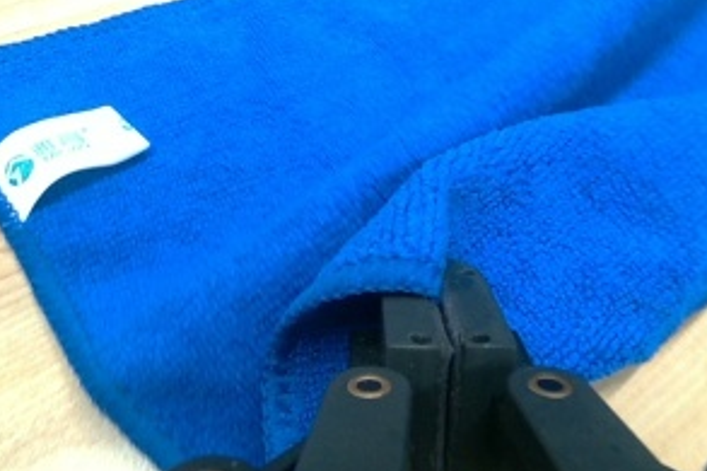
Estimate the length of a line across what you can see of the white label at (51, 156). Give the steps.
Real size ~ 3.4 cm
Edges: (0, 187), (121, 116)
Size in the image = sqrt((121 - 0)**2 + (187 - 116)**2) = 140 px
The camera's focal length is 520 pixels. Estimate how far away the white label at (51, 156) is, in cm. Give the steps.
Distance = focal length * real size / size in the image = 520 * 3.4 / 140 = 12.6 cm
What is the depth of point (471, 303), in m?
0.085
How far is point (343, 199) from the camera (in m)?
0.117
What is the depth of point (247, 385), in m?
0.094
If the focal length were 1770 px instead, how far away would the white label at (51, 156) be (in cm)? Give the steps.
Distance = focal length * real size / size in the image = 1770 * 3.4 / 140 = 43.0 cm
